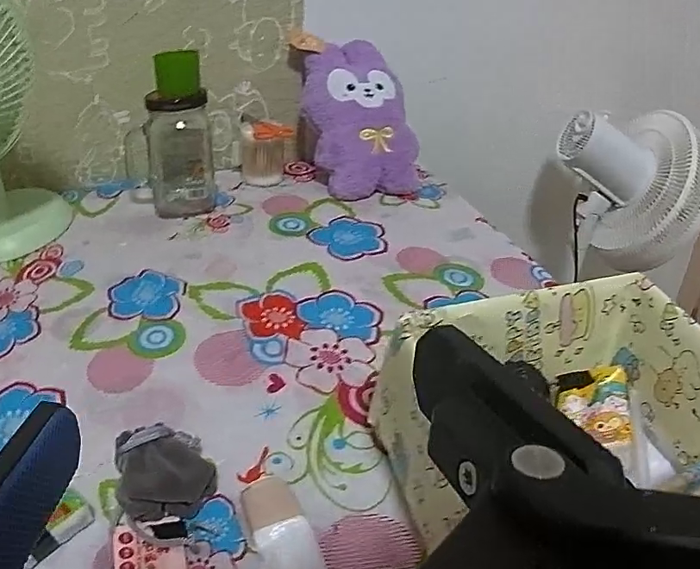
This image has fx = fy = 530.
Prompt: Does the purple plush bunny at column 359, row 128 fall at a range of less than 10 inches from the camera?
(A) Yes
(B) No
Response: (B) No

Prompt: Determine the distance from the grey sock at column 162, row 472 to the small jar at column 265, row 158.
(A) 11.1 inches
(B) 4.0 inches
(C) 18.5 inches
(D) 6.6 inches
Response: (C) 18.5 inches

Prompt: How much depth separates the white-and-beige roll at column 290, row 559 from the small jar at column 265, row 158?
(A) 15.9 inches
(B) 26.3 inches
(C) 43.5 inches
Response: (A) 15.9 inches

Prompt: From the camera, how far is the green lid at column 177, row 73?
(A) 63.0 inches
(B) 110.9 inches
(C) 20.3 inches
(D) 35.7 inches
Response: (C) 20.3 inches

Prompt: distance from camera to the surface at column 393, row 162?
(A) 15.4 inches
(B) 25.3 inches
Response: (B) 25.3 inches

